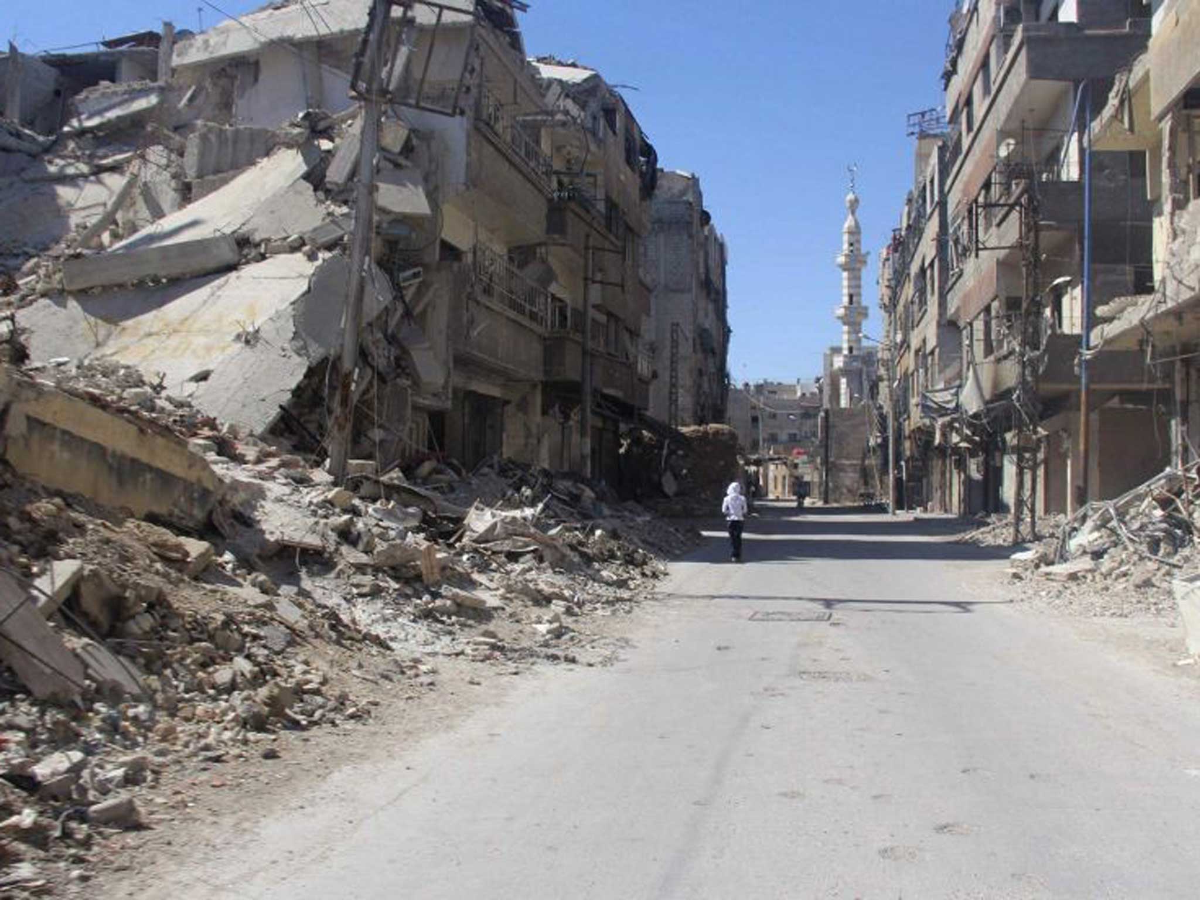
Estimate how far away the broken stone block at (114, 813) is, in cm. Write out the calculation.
Endpoints: (87, 819), (140, 810)
Physical size ≈ 24.1 cm
Size in the image = √((140 - 87)² + (819 - 810)²) = 54 px
Focal length ≈ 1170 px
Distance = focal length × physical size / size in the image = 1170 × 24.1 / 54 = 522.2 cm
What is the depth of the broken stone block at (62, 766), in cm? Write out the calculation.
Endpoints: (32, 777), (88, 758)
Physical size ≈ 27.9 cm
Size in the image = √((88 - 32)² + (777 - 758)²) = 59 px
Distance = focal length × physical size / size in the image = 1170 × 27.9 / 59 = 553.3 cm
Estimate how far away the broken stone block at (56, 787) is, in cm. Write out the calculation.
Endpoints: (39, 787), (77, 787)
Physical size ≈ 17.3 cm
Size in the image = 77 - 39 = 38 px
Distance = focal length × physical size / size in the image = 1170 × 17.3 / 38 = 532.7 cm
